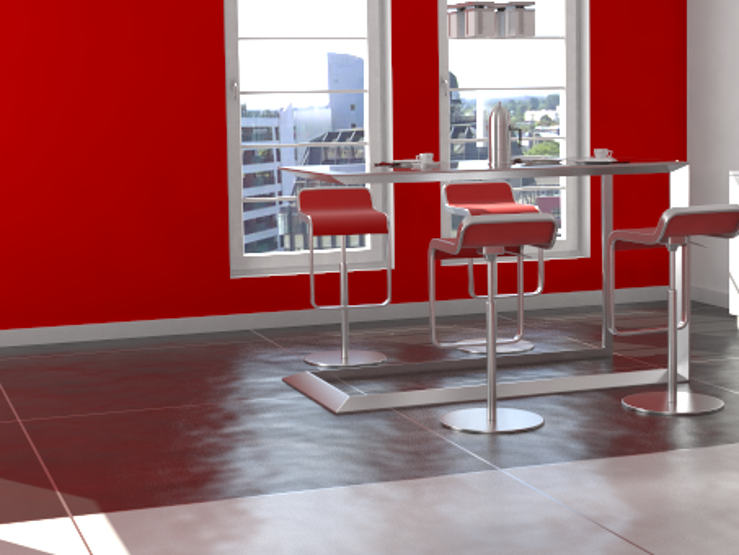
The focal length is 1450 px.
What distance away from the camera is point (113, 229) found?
7.98 meters

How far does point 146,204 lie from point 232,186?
0.54 m

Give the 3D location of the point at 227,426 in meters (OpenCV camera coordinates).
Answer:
(-0.57, 0.60, 5.86)

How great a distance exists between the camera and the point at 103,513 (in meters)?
4.67

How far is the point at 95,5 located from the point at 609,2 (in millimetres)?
3160

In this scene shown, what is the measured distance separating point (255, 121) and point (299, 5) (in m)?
0.72

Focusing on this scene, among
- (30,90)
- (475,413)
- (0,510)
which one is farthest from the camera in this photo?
(30,90)

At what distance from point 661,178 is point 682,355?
106 inches

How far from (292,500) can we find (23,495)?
92 cm

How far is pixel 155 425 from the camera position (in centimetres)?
591

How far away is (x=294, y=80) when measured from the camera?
8.36 m

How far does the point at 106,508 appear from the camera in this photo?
4.72 m

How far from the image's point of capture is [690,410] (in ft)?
19.6

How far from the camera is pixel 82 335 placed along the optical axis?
26.2 feet

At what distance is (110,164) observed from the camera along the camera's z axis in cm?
793

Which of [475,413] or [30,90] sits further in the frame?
[30,90]

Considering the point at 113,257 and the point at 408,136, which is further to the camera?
the point at 408,136

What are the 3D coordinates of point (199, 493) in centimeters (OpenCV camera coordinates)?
(-57, 72, 488)

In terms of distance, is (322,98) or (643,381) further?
(322,98)

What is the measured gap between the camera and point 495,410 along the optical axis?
231 inches

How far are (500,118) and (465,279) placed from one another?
2337 millimetres

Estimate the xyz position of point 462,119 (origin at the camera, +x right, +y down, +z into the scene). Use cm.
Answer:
(56, -96, 875)

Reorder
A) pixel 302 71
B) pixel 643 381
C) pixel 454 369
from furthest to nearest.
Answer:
pixel 302 71 → pixel 454 369 → pixel 643 381
